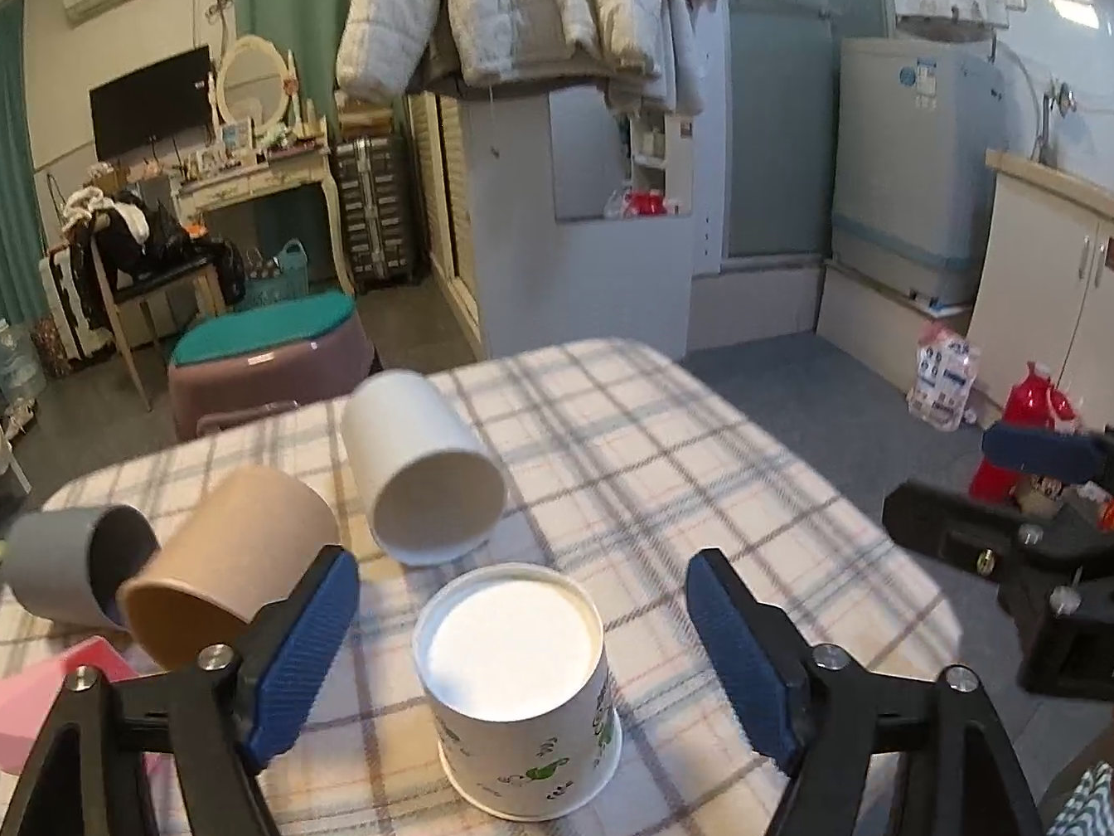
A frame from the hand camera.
### How wide is the plain white cup at pixel <431, 486> from the gripper's point of view?
(1) 3.2 centimetres
(2) 6.6 centimetres
2

### Give the true size of the plain white cup at pixel <431, 486> along its longest axis.
(1) 11.3 centimetres
(2) 46.6 centimetres
(3) 5.6 centimetres
(4) 23.0 centimetres
1

### The plain white cup at pixel <431, 486> to the tan cup at pixel <260, 527>, how far?
(1) 18.0 centimetres
(2) 3.8 centimetres
(3) 8.3 centimetres
(4) 39.1 centimetres
3

